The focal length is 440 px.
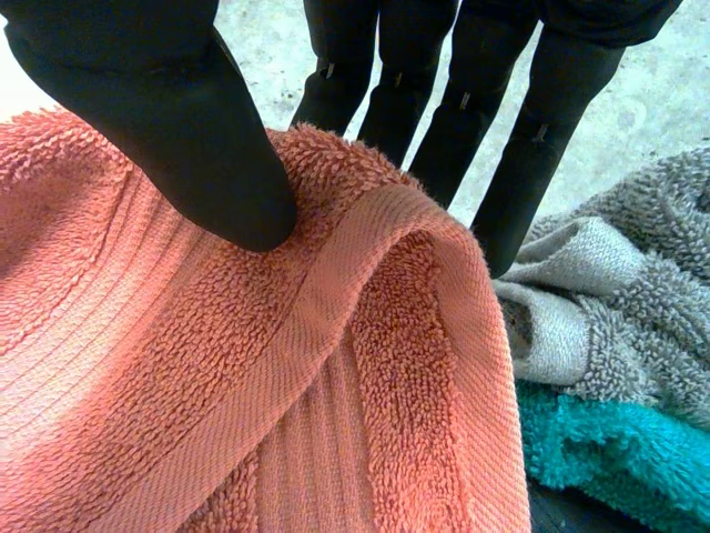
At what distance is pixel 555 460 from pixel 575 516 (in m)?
0.025

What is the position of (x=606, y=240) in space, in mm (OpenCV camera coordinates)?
(79, -7, 134)

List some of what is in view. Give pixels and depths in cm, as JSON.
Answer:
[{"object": "teal towel", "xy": [621, 455], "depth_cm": 13.2}, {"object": "grey towel", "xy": [632, 289], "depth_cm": 13.3}]

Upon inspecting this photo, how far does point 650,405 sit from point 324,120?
134 millimetres

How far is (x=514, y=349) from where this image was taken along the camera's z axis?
0.494 feet

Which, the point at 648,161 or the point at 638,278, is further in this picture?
the point at 648,161

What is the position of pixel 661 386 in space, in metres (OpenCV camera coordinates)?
(0.097, 0.039, 0.135)

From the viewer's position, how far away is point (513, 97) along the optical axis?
1.632 ft

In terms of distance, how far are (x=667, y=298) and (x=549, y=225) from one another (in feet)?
0.277

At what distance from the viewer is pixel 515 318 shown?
160 mm

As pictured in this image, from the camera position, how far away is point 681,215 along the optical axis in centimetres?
12.8

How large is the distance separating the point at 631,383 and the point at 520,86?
443 millimetres

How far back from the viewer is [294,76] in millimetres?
534

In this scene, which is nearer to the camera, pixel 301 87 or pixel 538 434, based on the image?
pixel 538 434

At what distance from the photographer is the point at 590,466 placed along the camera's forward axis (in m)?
0.139

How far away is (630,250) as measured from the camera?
0.134 m

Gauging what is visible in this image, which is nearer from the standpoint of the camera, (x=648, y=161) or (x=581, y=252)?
(x=581, y=252)

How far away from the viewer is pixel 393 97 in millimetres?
130
